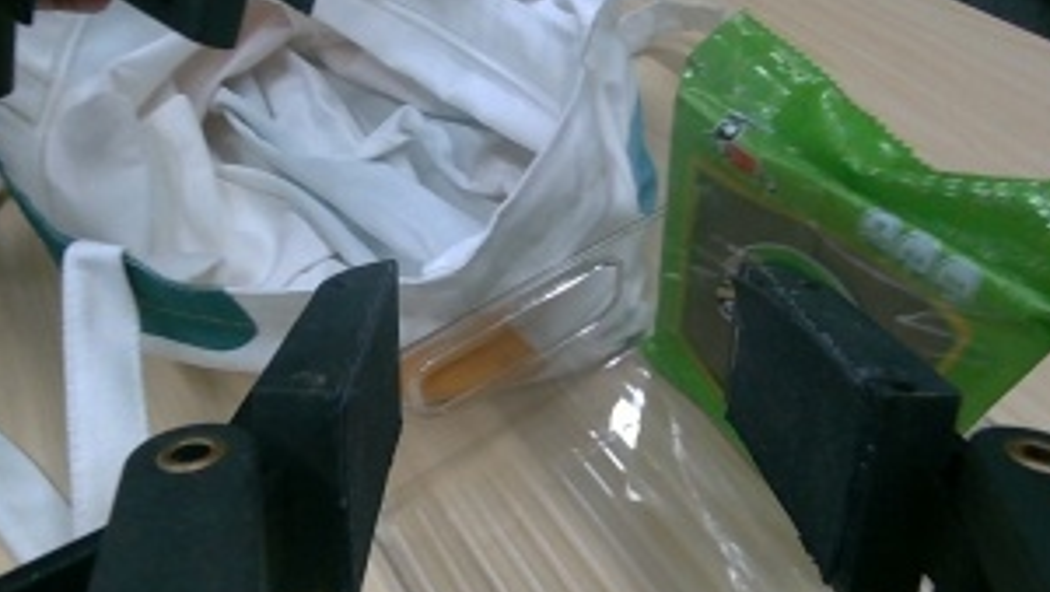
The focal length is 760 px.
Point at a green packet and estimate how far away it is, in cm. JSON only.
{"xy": [988, 264], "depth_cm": 15.8}
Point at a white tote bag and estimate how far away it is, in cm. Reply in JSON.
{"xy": [404, 127], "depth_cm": 38.6}
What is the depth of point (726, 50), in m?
0.21
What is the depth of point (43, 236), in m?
0.29
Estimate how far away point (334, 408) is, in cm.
7.0
